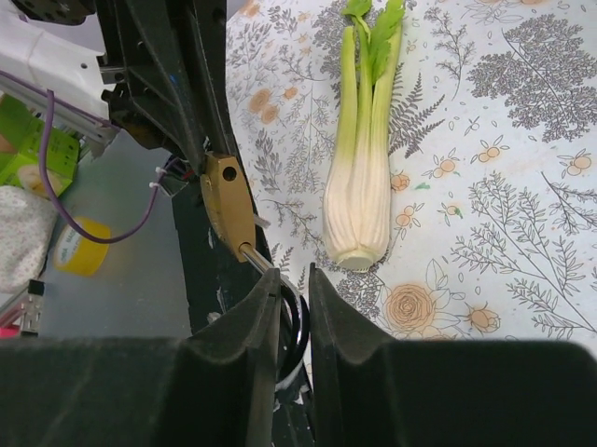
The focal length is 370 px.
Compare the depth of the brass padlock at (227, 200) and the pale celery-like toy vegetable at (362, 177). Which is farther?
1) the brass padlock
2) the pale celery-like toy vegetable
2
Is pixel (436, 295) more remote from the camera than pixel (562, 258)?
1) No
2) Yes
2
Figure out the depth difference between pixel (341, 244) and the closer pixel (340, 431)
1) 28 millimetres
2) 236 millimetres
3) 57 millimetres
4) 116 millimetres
2
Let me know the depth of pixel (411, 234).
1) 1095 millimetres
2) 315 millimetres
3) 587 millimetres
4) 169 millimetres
2
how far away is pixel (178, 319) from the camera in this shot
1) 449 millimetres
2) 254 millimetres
1
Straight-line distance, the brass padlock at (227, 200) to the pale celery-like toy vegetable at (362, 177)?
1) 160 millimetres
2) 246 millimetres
1
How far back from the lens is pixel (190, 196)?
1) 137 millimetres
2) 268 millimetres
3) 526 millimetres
3
